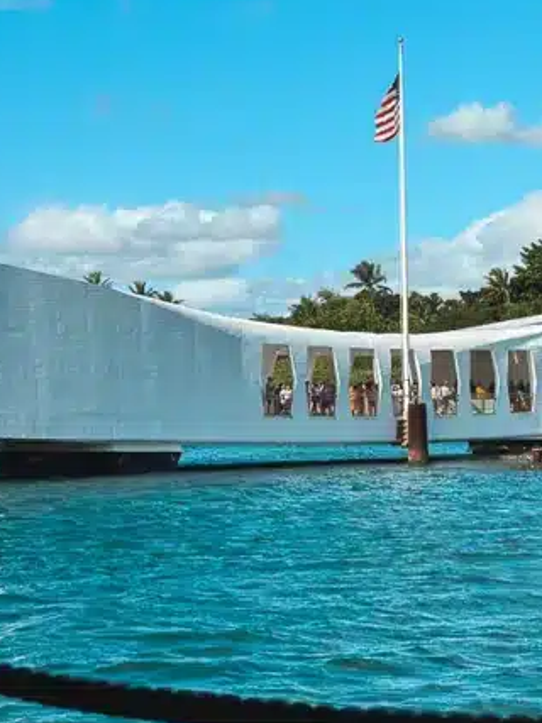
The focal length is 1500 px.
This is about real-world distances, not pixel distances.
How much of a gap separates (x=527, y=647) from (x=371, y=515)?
45.2ft

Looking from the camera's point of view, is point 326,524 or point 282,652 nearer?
point 282,652

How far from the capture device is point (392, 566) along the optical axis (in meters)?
15.7

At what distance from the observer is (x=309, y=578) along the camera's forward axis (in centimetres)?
1474

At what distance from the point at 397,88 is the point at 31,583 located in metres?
25.3

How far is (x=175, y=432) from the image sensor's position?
125 feet

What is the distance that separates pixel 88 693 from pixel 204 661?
808 cm

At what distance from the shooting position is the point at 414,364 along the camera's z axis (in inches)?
1696

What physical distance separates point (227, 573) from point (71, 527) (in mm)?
6399

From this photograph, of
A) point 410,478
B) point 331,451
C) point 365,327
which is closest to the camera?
point 410,478

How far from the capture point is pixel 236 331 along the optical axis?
39965 millimetres

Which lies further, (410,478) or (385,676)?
(410,478)

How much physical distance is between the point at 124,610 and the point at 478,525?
10070 mm

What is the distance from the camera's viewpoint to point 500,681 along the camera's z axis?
8391mm

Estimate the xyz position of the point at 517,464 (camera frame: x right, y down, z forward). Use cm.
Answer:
(663, 277, 4042)

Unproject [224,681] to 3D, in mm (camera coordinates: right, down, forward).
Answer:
(-267, 1833, 8653)

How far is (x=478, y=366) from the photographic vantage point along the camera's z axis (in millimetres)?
52027

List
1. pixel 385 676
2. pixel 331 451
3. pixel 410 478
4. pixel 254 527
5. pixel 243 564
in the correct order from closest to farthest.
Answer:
pixel 385 676 → pixel 243 564 → pixel 254 527 → pixel 410 478 → pixel 331 451

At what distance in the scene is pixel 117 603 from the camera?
12765 millimetres

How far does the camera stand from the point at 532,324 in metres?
48.0

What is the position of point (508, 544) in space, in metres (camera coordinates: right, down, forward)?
(2.90, 2.23, 18.35)

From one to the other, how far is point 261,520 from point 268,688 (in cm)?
1461
